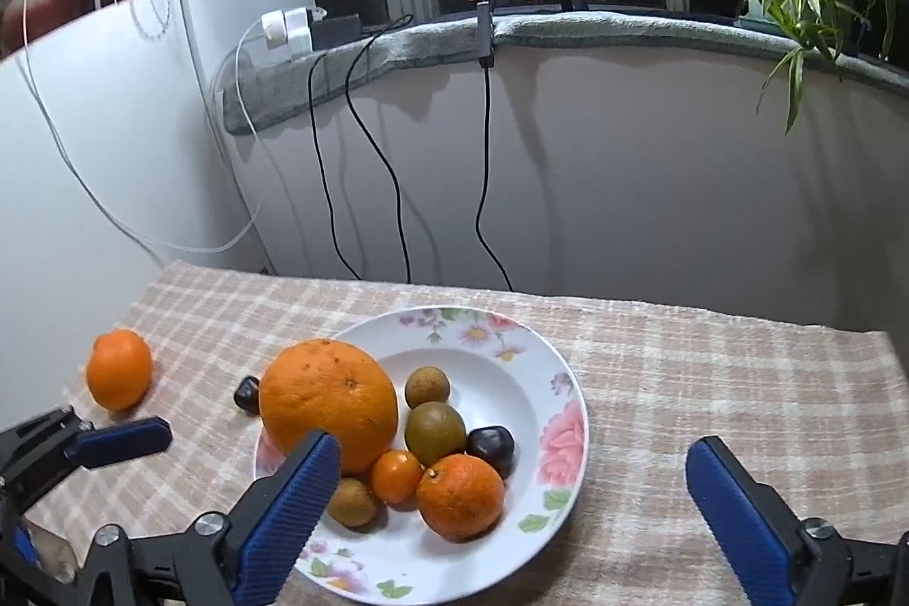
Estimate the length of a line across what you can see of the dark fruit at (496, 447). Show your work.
True span ≈ 2.4 cm
Edge pixels: (472, 431), (512, 458)
Span in pixels = √((512 − 472)² + (458 − 431)²) = 48 px
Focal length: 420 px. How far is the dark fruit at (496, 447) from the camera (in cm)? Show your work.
Distance from the camera = focal length × true span ÷ span in pixels = 420 × 2.4 ÷ 48 = 21.0 cm
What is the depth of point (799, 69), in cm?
19.5
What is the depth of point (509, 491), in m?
0.187
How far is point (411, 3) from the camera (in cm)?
91.3
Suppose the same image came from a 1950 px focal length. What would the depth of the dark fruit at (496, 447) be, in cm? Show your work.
Distance from the camera = focal length × true span ÷ span in pixels = 1950 × 2.4 ÷ 48 = 97.5 cm
